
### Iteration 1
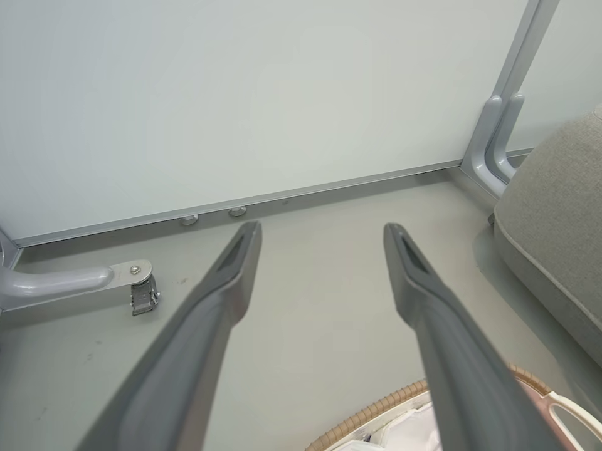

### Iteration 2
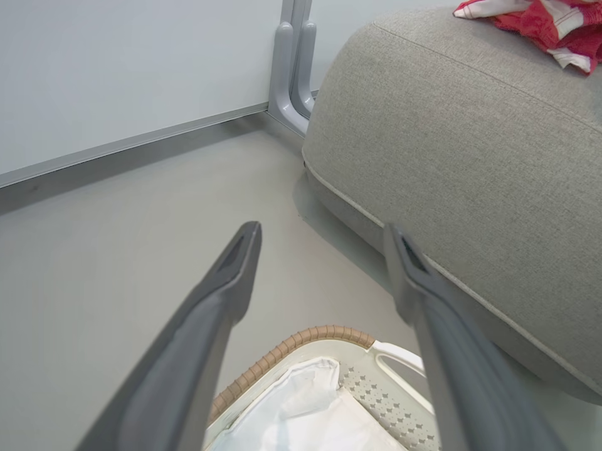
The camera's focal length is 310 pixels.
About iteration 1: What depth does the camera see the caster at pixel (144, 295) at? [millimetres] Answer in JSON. {"result_mm": 476}
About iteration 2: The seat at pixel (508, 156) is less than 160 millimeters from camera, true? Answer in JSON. {"result": false}
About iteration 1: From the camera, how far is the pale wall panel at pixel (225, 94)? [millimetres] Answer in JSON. {"result_mm": 454}
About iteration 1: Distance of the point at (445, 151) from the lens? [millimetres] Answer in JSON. {"result_mm": 673}
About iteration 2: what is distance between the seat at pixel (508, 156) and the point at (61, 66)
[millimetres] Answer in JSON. {"result_mm": 507}
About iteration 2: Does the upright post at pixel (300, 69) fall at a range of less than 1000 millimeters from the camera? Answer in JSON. {"result": true}
